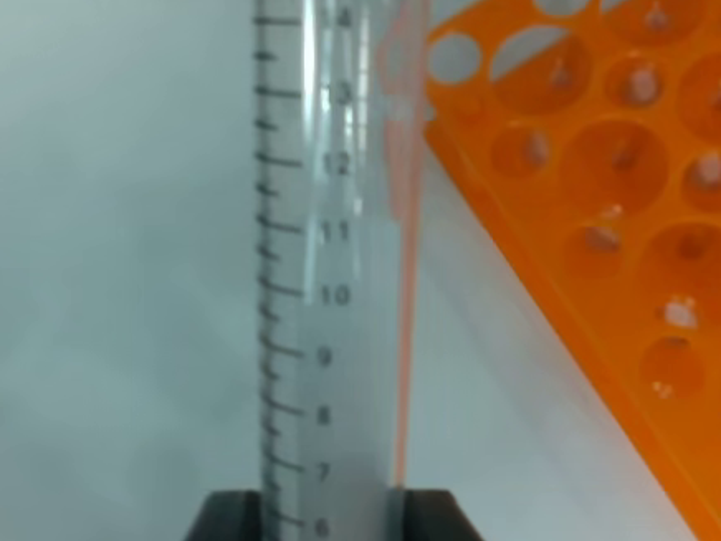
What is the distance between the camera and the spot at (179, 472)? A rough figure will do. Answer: Roughly 288mm
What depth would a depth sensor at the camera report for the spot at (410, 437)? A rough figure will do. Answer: Roughly 301mm
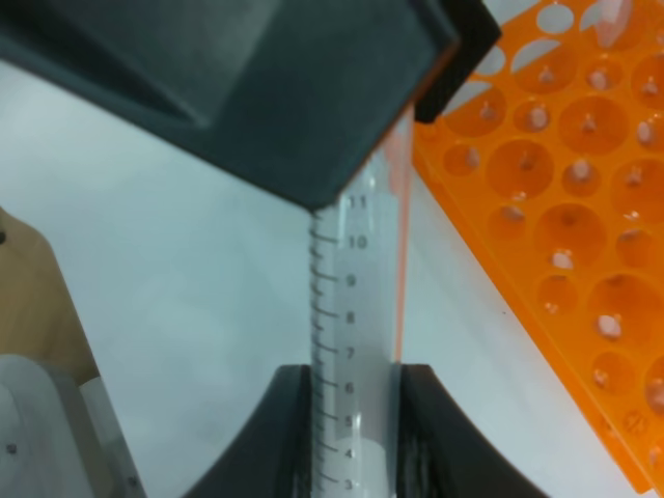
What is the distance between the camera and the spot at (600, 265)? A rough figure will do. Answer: Roughly 251mm
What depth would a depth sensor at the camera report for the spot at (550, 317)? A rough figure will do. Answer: Roughly 252mm
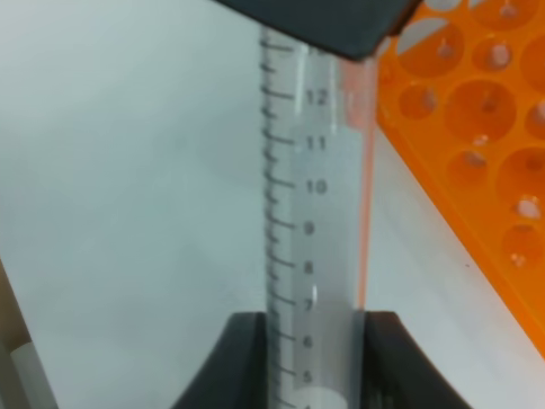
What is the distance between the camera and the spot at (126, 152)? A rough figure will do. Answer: Roughly 317mm
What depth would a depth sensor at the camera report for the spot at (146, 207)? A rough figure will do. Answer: Roughly 310mm
